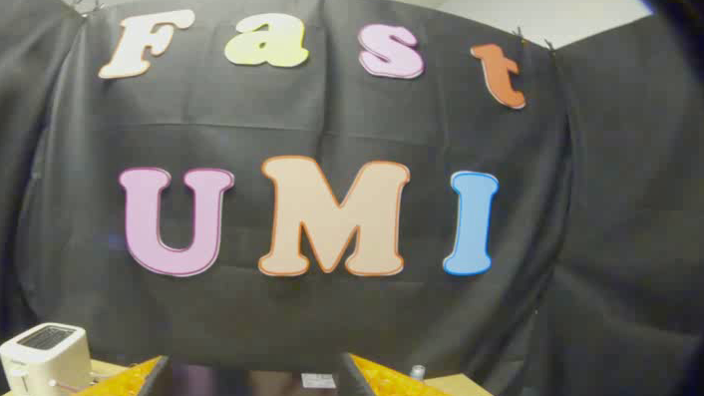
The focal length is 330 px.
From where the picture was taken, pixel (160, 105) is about 70.7 cm away.
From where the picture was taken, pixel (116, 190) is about 65.4 cm away.
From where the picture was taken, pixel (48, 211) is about 58.2 cm away.
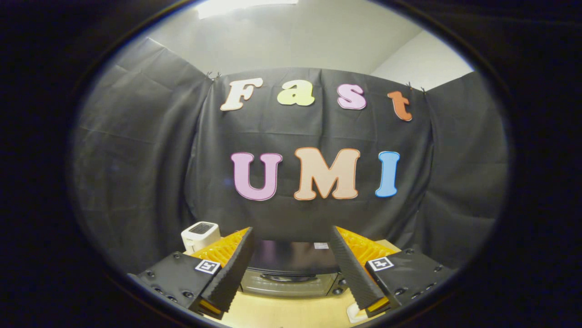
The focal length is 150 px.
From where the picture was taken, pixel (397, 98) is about 75.7 cm away.
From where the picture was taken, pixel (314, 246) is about 46.6 cm away.
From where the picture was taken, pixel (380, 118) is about 76.0 cm away.
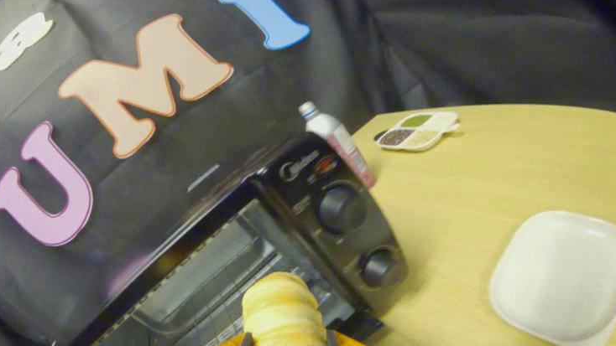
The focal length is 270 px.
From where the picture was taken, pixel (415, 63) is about 83.1 cm away.
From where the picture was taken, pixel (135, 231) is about 53.2 cm away.
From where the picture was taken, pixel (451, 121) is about 50.7 cm away.
